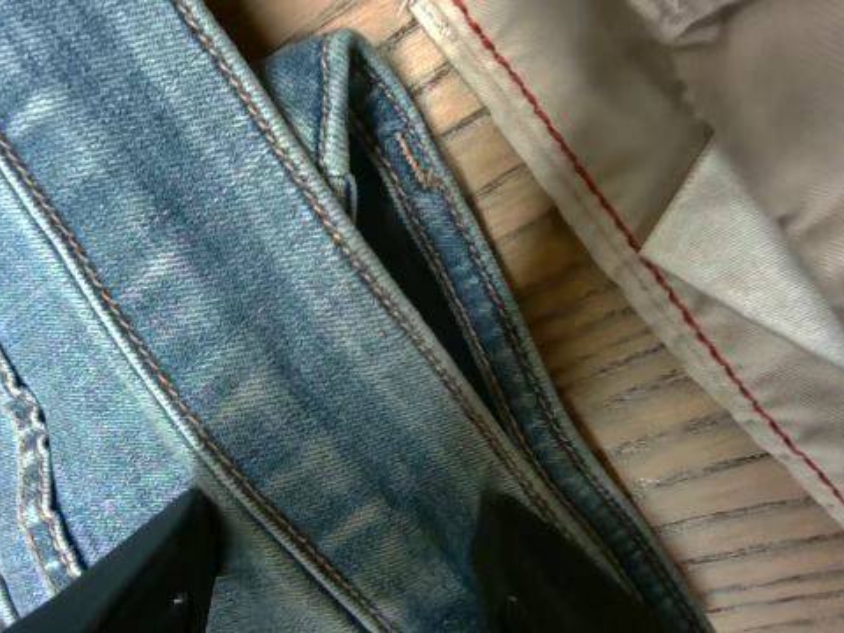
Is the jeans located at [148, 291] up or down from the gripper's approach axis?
up
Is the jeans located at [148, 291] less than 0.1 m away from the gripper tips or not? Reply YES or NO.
YES
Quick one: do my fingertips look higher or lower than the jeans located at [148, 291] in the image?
lower
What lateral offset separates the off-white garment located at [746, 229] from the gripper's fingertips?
6 cm right
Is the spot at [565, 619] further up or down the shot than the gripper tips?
down
